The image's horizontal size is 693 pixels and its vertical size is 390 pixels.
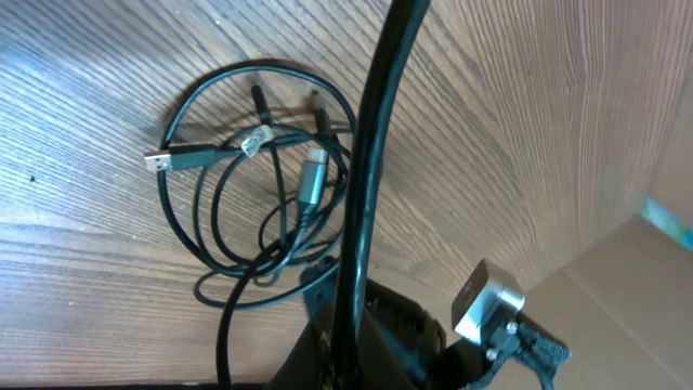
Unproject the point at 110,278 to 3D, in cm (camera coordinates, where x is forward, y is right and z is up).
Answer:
(27.6, -18.7, -6.6)

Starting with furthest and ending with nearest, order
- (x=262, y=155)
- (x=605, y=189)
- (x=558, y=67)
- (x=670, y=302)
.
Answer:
(x=670, y=302), (x=605, y=189), (x=558, y=67), (x=262, y=155)

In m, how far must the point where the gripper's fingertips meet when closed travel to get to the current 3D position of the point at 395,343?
0.13

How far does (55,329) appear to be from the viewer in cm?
28.7

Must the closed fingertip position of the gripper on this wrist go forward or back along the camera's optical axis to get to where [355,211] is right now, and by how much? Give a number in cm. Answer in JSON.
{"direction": "back", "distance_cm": 2.9}

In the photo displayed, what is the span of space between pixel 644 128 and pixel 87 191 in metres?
0.67

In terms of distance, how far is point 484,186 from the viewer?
425 millimetres

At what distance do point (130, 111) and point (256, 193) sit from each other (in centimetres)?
10.7

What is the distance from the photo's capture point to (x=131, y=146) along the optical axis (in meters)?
0.21

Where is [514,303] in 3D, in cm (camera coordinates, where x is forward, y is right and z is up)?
(19.4, 9.2, -6.0)

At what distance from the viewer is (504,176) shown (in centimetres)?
42.9

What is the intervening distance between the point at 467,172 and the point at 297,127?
0.715ft

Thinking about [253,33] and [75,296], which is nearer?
[253,33]

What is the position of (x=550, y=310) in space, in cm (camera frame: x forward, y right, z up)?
(83.8, 48.7, -27.5)

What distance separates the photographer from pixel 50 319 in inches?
10.94

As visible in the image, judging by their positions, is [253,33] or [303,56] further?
[303,56]

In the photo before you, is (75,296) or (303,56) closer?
(303,56)

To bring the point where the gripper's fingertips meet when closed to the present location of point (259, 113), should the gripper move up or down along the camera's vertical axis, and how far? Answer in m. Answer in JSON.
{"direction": "up", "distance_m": 0.087}

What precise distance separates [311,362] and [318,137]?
21.1 centimetres

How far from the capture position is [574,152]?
1.532 ft

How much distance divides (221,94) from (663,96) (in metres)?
0.56

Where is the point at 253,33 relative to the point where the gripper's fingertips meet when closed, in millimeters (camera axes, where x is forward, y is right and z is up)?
(103, -52, 126)

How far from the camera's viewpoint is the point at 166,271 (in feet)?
0.97

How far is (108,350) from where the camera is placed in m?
0.34

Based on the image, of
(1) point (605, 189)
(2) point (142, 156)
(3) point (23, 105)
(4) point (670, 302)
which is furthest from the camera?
(4) point (670, 302)

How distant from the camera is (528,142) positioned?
0.40m

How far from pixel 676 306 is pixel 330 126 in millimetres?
886
